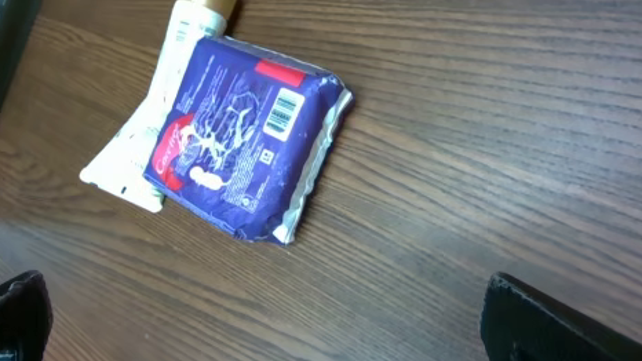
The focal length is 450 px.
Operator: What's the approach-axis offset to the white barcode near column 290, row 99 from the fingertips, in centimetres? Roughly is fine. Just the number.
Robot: 21
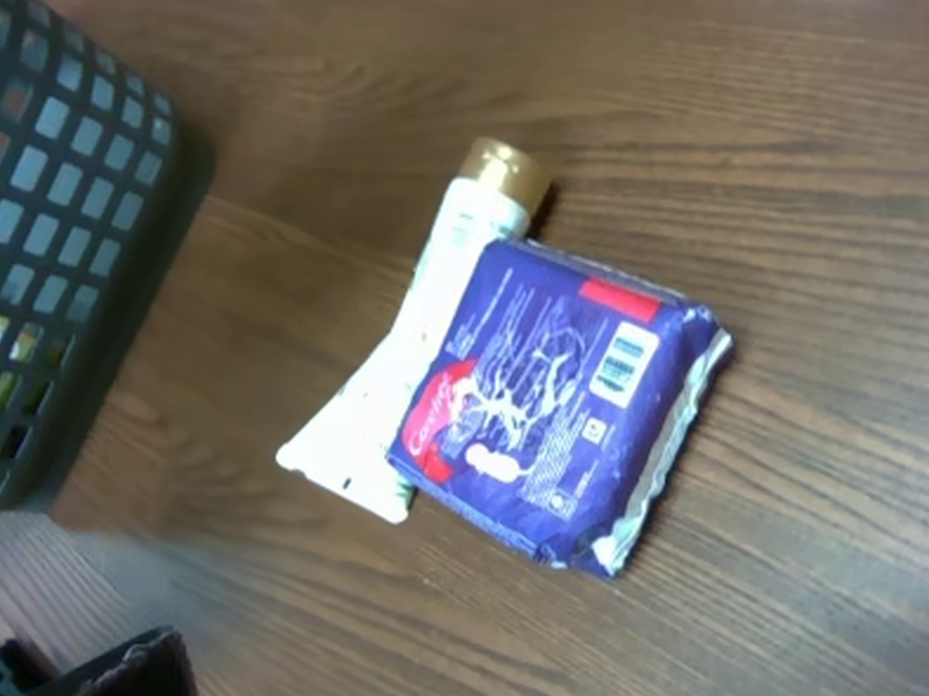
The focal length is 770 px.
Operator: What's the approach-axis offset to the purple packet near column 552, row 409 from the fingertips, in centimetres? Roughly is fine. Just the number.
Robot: 23
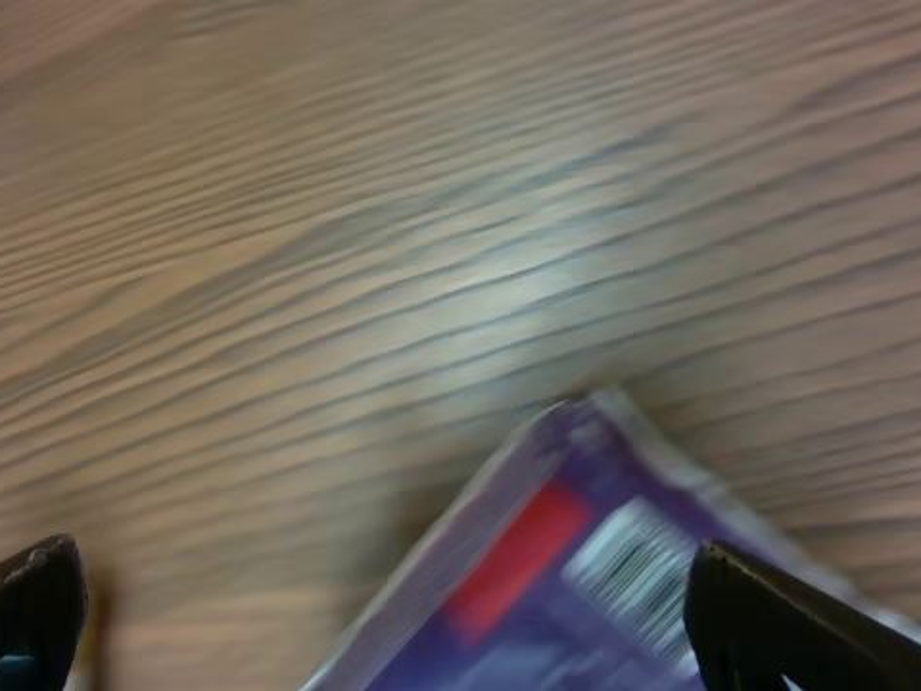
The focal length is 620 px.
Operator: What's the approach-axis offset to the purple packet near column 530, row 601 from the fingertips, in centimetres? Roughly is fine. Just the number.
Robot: 7
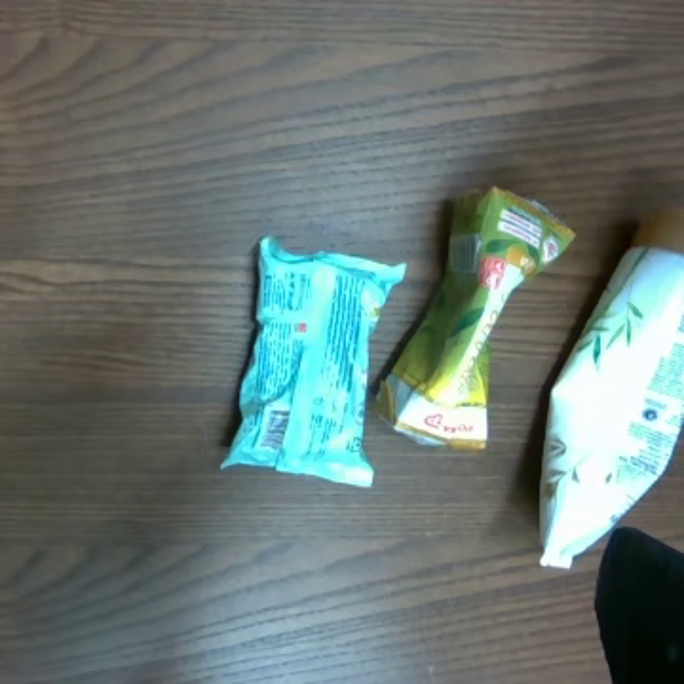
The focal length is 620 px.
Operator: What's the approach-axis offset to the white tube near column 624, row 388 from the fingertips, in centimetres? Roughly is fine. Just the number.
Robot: 22
